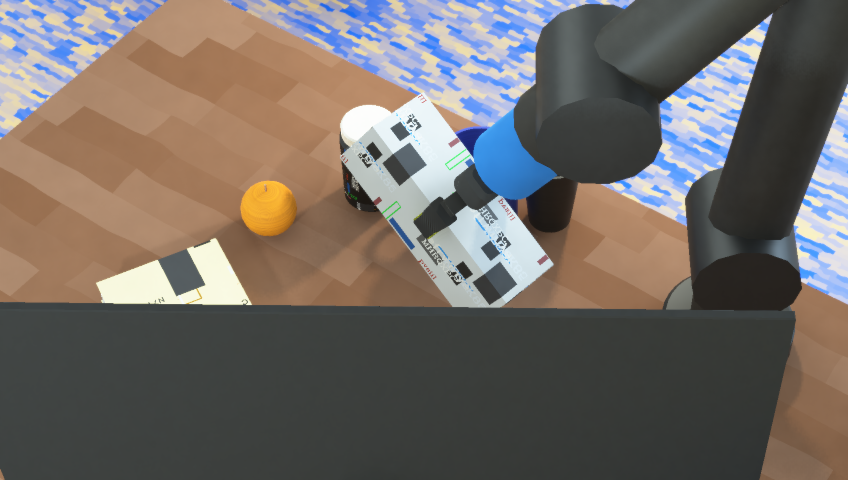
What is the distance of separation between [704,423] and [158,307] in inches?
16.02

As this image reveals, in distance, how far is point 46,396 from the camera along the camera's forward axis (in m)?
1.228

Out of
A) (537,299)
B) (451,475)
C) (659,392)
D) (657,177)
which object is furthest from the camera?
(657,177)

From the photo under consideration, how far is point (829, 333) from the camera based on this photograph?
1.736 metres

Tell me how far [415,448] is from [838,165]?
2.037m

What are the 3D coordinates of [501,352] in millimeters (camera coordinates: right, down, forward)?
(54, 79, 1166)

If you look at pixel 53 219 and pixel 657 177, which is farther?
pixel 657 177

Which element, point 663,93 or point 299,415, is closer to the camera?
point 299,415

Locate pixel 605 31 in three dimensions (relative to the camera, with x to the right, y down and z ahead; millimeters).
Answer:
(150, -172, 1370)

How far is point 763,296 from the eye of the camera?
5.222 ft

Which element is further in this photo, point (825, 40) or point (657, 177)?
point (657, 177)

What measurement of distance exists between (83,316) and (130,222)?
2.374 ft

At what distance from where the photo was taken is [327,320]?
1.145m

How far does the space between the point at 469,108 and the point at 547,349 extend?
211.1cm

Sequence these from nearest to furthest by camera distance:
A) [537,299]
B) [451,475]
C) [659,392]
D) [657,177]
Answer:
[659,392] < [451,475] < [537,299] < [657,177]

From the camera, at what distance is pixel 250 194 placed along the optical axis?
1816 mm

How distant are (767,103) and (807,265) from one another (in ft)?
5.187

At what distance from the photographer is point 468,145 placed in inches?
71.46

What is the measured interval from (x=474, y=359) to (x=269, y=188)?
689 millimetres

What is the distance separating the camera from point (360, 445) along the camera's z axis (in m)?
1.261

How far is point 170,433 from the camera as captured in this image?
1259 mm

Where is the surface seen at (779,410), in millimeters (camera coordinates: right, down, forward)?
(359, 172, 1675)

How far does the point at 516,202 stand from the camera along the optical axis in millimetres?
1810
